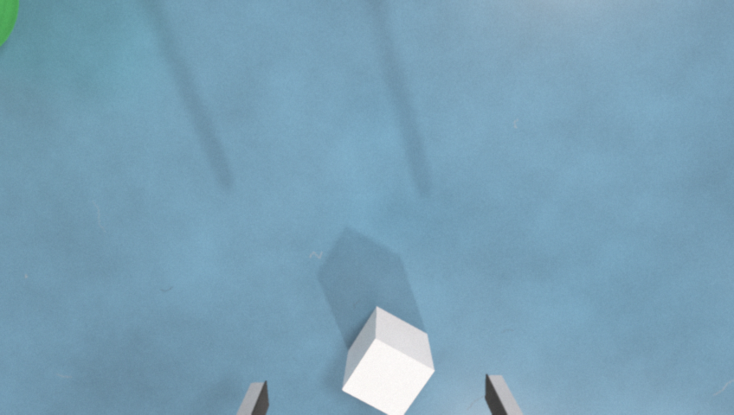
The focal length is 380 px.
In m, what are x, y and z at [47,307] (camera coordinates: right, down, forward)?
(-0.151, 0.047, 0.181)

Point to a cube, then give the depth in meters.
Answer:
(388, 363), 0.149 meters

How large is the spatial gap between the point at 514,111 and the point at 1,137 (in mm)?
216

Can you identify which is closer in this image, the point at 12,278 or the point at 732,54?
the point at 732,54

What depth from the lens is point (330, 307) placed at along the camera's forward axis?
174mm

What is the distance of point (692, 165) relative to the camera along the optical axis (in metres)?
0.15

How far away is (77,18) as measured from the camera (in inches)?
5.99

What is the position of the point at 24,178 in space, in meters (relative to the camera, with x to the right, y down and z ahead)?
(-0.150, -0.013, 0.167)

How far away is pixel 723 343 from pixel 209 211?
0.768 feet

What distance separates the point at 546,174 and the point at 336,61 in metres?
0.10

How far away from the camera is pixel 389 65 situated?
0.15 metres

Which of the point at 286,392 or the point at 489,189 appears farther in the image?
the point at 286,392

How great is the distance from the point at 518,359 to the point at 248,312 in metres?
0.13

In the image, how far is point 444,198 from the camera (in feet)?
0.53

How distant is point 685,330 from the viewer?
0.17 meters

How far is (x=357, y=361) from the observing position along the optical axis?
0.502 feet

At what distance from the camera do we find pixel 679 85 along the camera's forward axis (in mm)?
148
